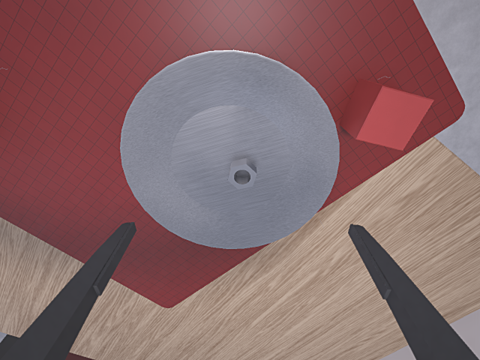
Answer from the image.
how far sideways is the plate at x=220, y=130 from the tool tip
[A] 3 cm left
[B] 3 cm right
A
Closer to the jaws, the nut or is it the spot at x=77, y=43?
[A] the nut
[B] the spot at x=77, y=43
A
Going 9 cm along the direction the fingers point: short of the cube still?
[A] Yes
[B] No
A
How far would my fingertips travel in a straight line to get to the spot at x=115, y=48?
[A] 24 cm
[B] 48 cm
A
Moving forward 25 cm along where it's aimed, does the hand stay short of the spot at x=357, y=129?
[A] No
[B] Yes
A
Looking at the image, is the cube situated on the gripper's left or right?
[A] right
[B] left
A
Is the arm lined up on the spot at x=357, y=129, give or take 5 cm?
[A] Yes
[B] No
B
